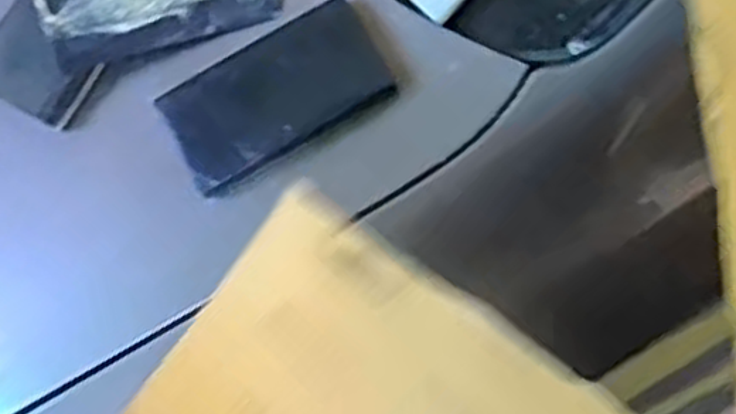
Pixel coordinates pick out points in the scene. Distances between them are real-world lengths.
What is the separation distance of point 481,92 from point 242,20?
0.167m

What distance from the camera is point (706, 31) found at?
0.379m

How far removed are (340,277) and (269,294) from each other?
30mm

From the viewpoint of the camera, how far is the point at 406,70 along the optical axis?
2.011ft

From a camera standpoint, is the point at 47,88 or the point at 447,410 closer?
the point at 447,410

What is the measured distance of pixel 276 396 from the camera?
39.4cm

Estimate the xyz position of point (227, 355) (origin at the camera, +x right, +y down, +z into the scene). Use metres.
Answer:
(-0.057, 0.060, 0.395)

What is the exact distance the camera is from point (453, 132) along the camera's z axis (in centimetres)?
61.2

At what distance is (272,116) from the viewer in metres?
0.607

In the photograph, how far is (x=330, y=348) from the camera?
39.9 centimetres

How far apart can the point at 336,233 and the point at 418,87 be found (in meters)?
0.232

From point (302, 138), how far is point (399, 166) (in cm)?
6.5

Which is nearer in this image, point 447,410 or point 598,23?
point 447,410

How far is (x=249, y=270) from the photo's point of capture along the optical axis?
0.402m

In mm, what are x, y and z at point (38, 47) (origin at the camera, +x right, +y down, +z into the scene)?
(-214, -104, 636)

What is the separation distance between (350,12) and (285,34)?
0.148 feet

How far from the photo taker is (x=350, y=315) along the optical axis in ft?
1.313

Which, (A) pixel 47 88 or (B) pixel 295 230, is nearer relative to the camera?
(B) pixel 295 230

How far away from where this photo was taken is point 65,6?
0.627 m

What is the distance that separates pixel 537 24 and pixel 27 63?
1.088ft

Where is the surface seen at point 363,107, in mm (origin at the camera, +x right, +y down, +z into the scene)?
(-3, -64, 612)
